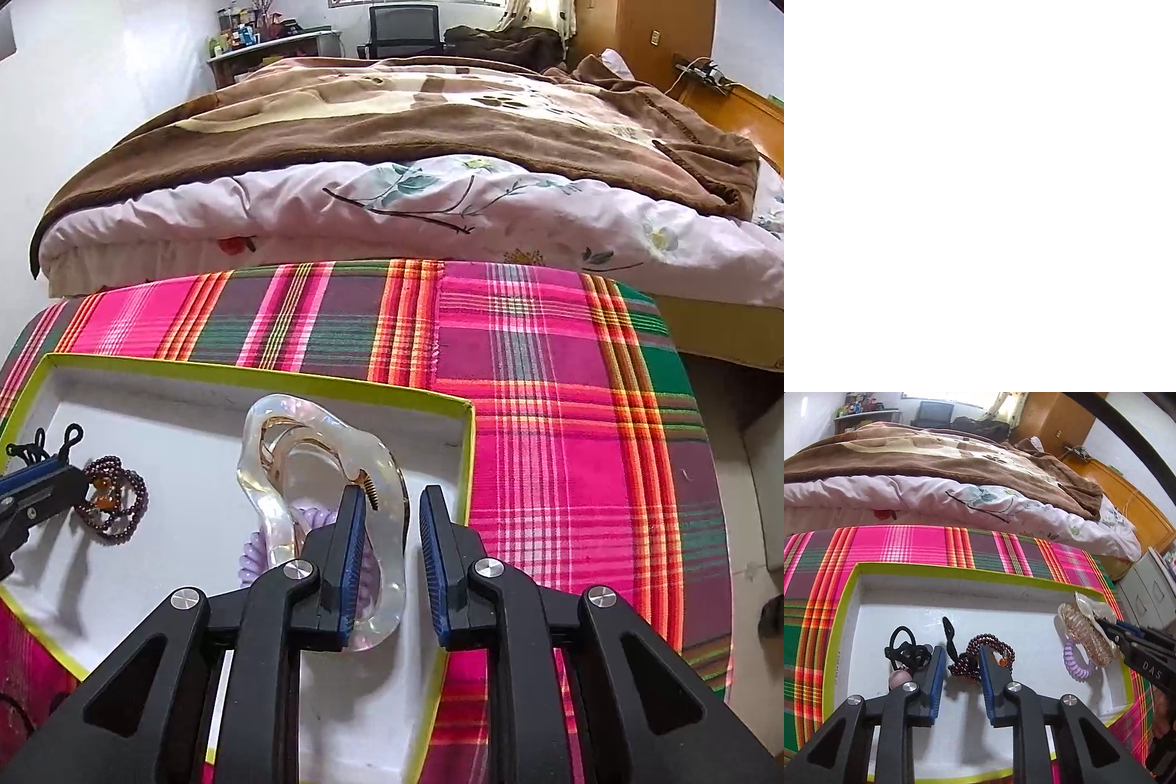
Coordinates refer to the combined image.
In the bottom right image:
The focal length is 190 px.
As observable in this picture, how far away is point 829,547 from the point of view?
0.512 feet

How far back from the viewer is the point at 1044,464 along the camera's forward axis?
123.2 centimetres

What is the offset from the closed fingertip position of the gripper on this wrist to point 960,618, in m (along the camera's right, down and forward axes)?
(-0.005, -0.019, 0.030)

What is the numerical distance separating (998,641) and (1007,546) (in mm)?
145

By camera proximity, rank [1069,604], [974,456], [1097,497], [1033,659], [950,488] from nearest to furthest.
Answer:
[1033,659]
[1069,604]
[950,488]
[974,456]
[1097,497]

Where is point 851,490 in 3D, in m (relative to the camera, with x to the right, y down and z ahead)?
(-0.311, -0.253, 0.331)

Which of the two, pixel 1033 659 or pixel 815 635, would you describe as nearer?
pixel 815 635

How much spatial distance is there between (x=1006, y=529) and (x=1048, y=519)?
0.147 m

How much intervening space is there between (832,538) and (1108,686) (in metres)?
0.383

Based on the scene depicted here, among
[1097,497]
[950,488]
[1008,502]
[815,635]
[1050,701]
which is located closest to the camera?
[1050,701]

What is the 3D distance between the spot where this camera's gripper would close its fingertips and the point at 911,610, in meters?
0.057

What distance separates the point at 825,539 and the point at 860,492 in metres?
0.279

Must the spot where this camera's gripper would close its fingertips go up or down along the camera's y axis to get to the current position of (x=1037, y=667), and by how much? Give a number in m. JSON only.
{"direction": "down", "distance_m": 0.026}

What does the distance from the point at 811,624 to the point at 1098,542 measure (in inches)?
35.03

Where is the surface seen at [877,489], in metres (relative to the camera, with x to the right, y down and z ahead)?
(-0.246, -0.251, 0.361)

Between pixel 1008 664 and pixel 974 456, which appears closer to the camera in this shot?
pixel 1008 664

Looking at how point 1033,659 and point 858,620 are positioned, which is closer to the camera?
point 858,620

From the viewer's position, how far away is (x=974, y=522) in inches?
18.64

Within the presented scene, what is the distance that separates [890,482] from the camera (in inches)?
14.94

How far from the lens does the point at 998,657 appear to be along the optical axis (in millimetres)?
133

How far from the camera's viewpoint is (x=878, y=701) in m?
0.062

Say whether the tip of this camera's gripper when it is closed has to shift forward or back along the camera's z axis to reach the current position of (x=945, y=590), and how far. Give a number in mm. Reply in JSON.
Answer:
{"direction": "forward", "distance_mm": 32}

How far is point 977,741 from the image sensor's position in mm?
100

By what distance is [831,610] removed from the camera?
0.122 meters

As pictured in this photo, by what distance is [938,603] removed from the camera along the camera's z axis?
0.521 ft

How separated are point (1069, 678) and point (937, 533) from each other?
22.2cm

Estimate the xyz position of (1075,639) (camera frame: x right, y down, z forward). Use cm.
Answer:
(10.2, 5.2, 17.1)
